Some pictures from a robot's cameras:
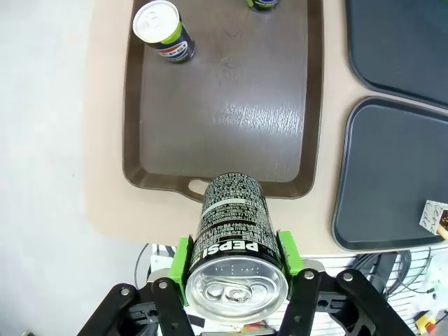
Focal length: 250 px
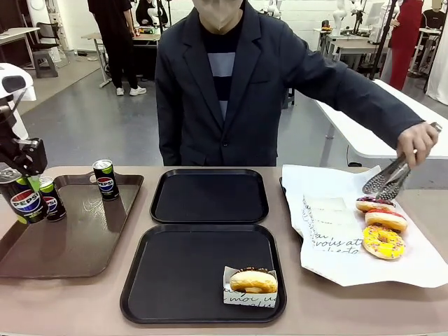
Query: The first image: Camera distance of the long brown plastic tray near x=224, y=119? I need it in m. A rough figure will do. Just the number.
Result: 0.37
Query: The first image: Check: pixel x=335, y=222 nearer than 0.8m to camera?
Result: yes
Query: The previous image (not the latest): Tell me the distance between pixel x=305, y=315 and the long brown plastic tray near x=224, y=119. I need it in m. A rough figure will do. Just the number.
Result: 0.32
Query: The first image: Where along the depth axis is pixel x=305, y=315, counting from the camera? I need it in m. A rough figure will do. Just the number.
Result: 0.08
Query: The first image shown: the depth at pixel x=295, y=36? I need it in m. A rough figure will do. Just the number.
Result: 0.33
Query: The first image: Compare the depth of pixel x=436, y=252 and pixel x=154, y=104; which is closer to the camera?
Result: pixel x=154, y=104
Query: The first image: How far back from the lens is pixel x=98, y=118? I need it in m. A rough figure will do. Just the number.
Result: 0.38
